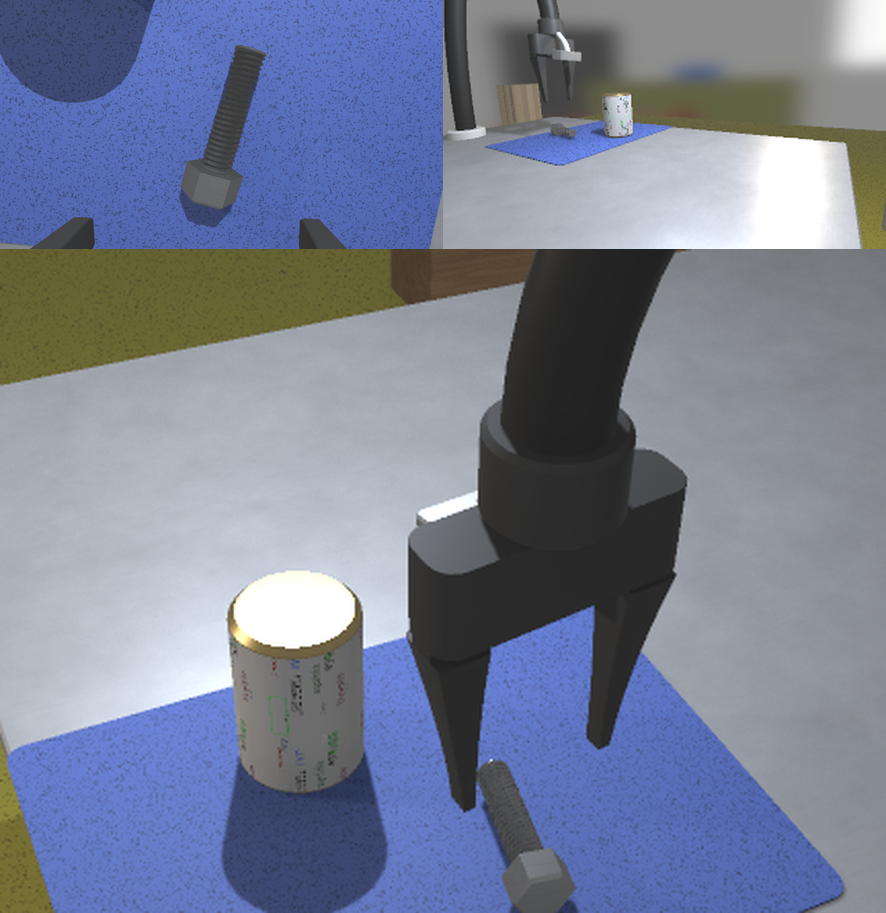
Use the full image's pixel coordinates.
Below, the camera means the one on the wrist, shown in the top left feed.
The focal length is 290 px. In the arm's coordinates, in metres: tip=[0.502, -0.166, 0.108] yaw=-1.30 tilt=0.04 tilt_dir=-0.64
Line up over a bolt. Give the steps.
Bolt: at (215, 167)
Going straight down, the gripper lands at: (203, 177)
Error right in the picture ≈ 0.007 m
Error up in the picture ≈ 0.003 m
Picture right, in the arm's axes = (cos(yaw), sin(yaw)) = (cos(-1.30), sin(-1.30)) = (0.267, -0.964)
Picture up, in the arm's axes = (-sin(yaw), cos(yaw)) = (0.964, 0.267)
Move = error right × picture right + error up × picture up = 0.007 × (0.267, -0.964) + 0.003 × (0.964, 0.267) = (0.005, -0.006) m
Target = tip + move = (0.502, -0.166) + (0.005, -0.006) = (0.507, -0.172) m
Distance to move = √(0.005² + (-0.006)²) = 0.008 m
Lined up to begin with (within 0.02 m)? 0.008 < 0.02, so yes
